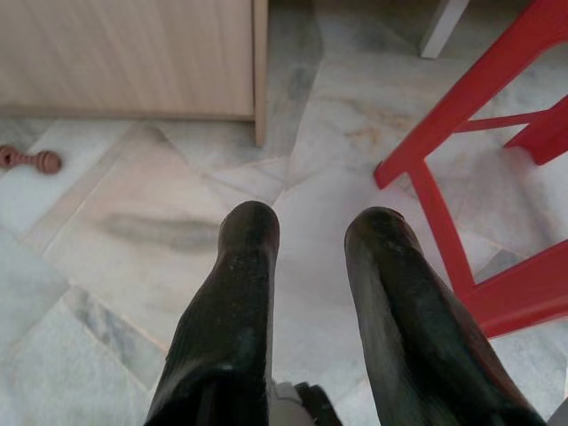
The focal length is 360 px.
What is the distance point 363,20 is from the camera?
2.835 ft

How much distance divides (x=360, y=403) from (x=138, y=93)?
56.8cm

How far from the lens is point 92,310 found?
55.0cm

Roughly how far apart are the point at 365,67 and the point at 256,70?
0.393m

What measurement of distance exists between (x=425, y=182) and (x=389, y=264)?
0.504m

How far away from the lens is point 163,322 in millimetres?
552

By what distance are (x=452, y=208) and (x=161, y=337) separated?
547 mm

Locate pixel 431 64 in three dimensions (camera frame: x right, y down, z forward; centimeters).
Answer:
(33.2, -34.6, 83.0)

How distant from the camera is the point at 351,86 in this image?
77.8 centimetres

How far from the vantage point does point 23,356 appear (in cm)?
51.7

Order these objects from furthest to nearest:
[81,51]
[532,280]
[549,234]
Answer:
[549,234] > [81,51] > [532,280]

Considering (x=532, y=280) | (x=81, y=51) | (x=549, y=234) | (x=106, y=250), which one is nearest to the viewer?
(x=532, y=280)

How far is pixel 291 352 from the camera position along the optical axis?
1.796 ft

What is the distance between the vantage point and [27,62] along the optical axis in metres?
0.485

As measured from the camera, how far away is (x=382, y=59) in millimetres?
822

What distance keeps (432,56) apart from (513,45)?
0.504m

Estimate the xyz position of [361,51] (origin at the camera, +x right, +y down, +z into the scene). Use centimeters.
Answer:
(17.0, -37.4, 82.6)

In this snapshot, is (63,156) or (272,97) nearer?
(63,156)

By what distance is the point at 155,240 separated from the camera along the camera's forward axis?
1.974 ft

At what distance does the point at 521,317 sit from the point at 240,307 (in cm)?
44.3

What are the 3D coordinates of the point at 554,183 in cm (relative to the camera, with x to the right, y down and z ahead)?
(53.3, -6.2, 72.0)

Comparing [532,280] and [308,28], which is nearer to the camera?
[532,280]

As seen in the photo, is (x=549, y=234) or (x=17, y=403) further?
(x=549, y=234)
